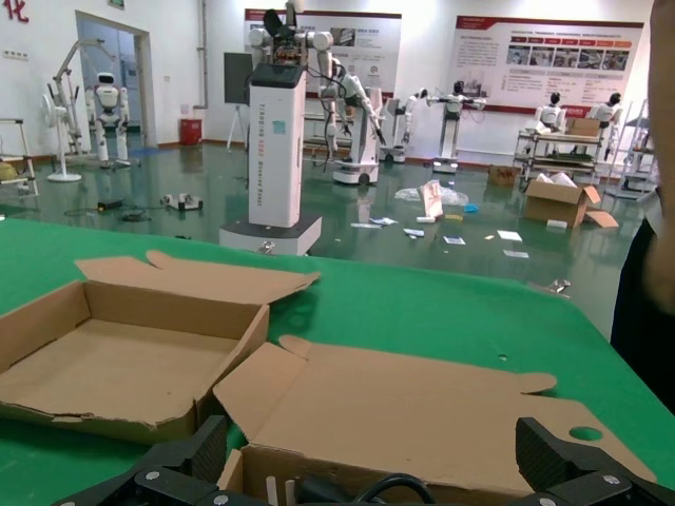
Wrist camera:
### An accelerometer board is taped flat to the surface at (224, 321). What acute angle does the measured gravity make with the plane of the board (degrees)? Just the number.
4

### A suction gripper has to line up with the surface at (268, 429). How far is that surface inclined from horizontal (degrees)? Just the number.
14

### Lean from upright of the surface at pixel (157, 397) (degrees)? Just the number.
88

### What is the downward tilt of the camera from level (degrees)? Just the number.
20

